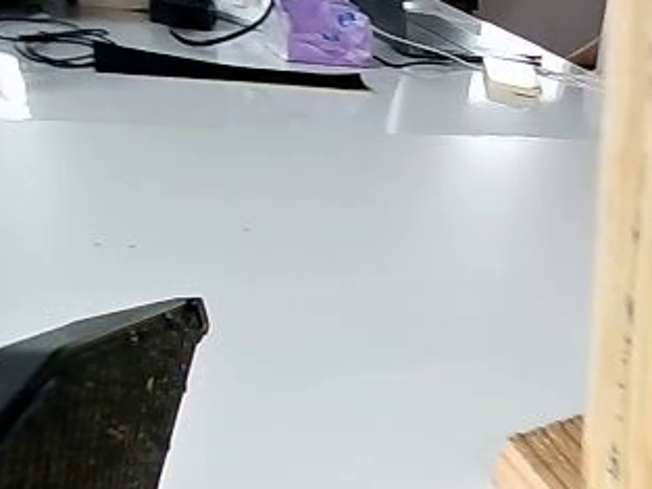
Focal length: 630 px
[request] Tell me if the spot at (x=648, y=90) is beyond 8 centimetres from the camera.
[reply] Yes
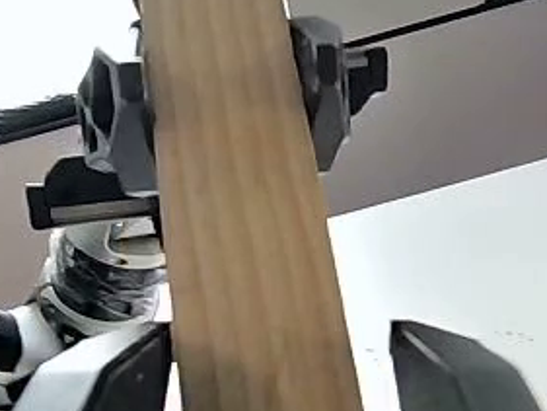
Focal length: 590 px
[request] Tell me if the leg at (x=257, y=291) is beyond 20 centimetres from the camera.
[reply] No
